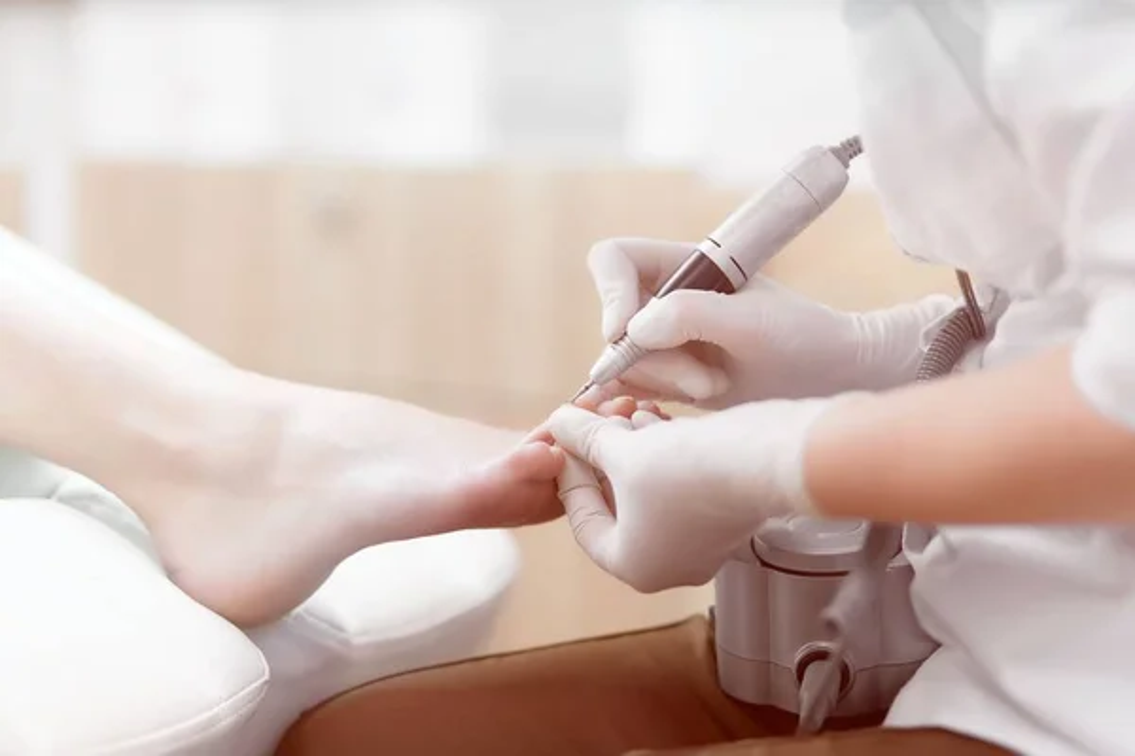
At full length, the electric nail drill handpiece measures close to 19.6 cm.
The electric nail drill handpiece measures 2.9 cm across.
